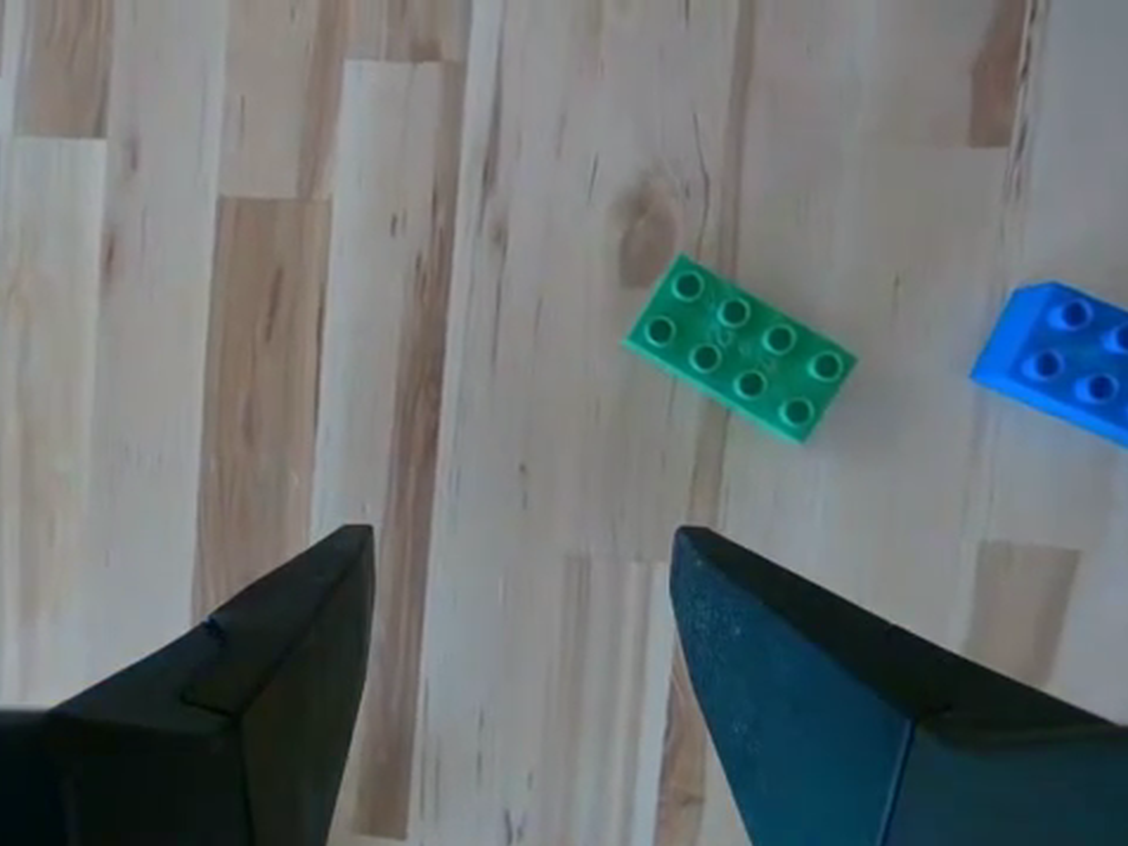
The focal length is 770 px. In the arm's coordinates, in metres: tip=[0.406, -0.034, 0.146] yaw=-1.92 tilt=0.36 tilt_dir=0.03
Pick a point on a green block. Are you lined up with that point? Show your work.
Green block: at (710, 332)
Where the gripper would land: (561, 481)
Error right in the picture ≈ 0.046 m
Error up in the picture ≈ 0.048 m
Picture right, in the arm's axes = (cos(yaw), sin(yaw)) = (cos(-1.92), sin(-1.92)) = (-0.342, -0.940)
Picture up, in the arm's axes = (-sin(yaw), cos(yaw)) = (0.940, -0.342)
Move = error right × picture right + error up × picture up = 0.046 × (-0.342, -0.940) + 0.048 × (0.940, -0.342) = (0.029, -0.060) m
Goal = tip + move = (0.406, -0.034) + (0.029, -0.060) = (0.435, -0.094) m
Length of the move = √(0.029² + (-0.060)²) = 0.067 m
Lined up (within 0.02 m)? 0.067 ≥ 0.02, so no
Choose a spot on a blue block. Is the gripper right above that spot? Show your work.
Blue block: at (1093, 365)
Where the gripper would land: (561, 481)
Error right in the picture ≈ 0.157 m
Error up in the picture ≈ 0.036 m
Picture right, in the arm's axes = (cos(yaw), sin(yaw)) = (cos(-1.92), sin(-1.92)) = (-0.342, -0.940)
Picture up, in the arm's axes = (-sin(yaw), cos(yaw)) = (0.940, -0.342)
Move = error right × picture right + error up × picture up = 0.157 × (-0.342, -0.940) + 0.036 × (0.940, -0.342) = (-0.020, -0.160) m
Goal = tip + move = (0.406, -0.034) + (-0.020, -0.160) = (0.386, -0.194) m
Length of the move = √((-0.020)² + (-0.160)²) = 0.161 m
Lined up (within 0.02 m)? 0.161 ≥ 0.02, so no
